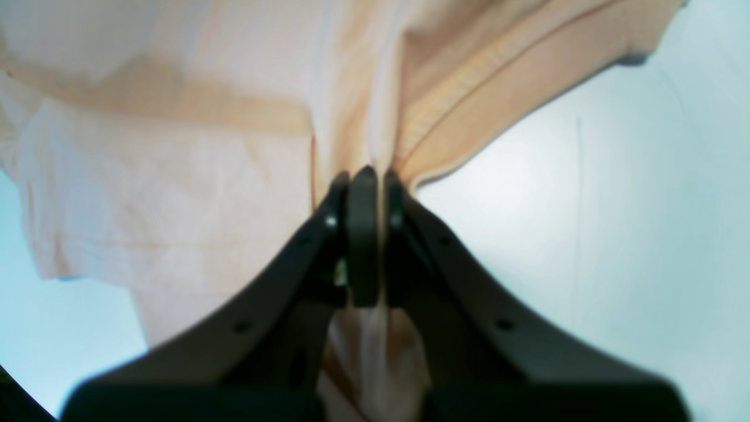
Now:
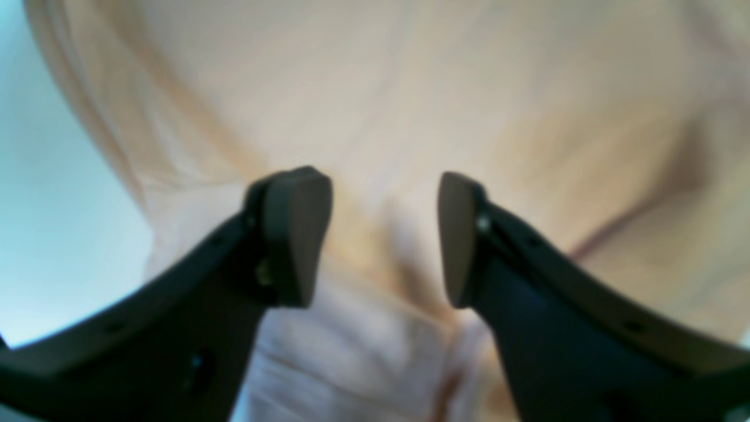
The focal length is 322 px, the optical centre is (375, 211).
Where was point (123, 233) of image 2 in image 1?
[5, 217]
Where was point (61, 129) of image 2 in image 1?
out of view
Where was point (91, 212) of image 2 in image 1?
out of view
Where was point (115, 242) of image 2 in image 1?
[2, 228]
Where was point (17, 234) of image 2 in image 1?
out of view
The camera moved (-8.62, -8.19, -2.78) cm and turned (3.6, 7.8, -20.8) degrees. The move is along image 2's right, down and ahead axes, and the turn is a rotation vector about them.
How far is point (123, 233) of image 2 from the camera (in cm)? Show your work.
In image 1: (5, 217)
Lens distortion: too large to triangulate
Depth ≈ 18.7 cm
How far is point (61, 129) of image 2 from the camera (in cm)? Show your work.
In image 1: out of view, so can't triangulate
Depth ≈ 19.5 cm
